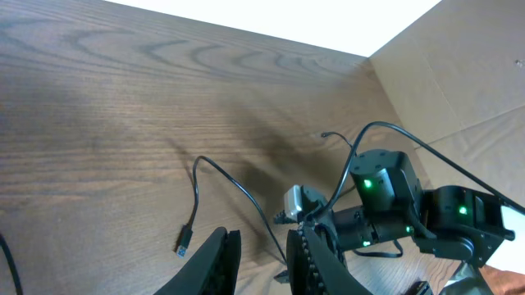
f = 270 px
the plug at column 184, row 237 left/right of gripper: left
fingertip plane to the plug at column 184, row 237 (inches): 8.6
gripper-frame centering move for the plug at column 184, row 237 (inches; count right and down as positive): -4.6, 8.5
